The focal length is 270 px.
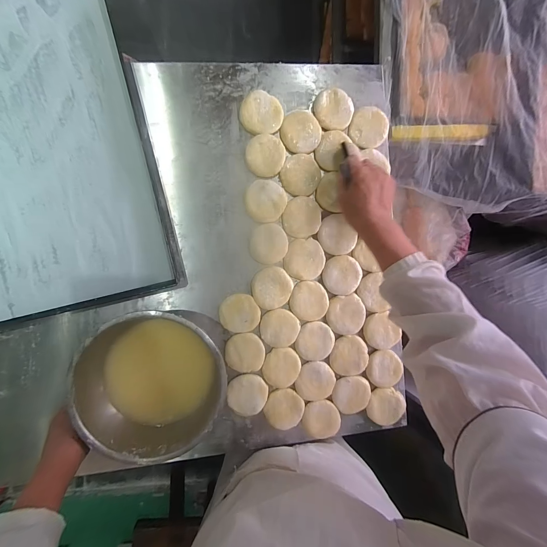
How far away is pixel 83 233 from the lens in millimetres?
524

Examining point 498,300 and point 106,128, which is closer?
point 106,128

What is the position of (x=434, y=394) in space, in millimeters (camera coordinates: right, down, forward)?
(185, 138, 314)

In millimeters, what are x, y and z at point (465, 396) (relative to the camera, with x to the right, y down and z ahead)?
(194, 125, 277)

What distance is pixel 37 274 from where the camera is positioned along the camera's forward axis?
520 mm

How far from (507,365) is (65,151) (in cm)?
75.8

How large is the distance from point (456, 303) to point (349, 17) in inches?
43.11

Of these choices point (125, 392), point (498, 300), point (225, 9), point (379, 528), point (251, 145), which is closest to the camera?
point (379, 528)

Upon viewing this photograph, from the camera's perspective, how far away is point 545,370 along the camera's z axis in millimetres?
668

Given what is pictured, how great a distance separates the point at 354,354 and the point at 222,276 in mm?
326

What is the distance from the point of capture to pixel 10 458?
0.554 meters

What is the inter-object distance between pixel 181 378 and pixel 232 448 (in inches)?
7.62

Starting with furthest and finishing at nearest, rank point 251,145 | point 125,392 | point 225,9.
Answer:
1. point 225,9
2. point 251,145
3. point 125,392

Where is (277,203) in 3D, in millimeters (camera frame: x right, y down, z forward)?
(8, -143, 562)

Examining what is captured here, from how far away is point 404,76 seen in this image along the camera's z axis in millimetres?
616

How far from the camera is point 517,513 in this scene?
194 millimetres

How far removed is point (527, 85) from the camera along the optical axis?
2.014ft

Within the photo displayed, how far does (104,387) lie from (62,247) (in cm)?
27.4

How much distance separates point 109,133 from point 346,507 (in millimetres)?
699

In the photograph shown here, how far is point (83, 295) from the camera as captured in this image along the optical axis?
530 millimetres

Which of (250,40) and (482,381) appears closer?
(482,381)

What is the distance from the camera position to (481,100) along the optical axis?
63.7 centimetres

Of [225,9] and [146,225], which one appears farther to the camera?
[225,9]
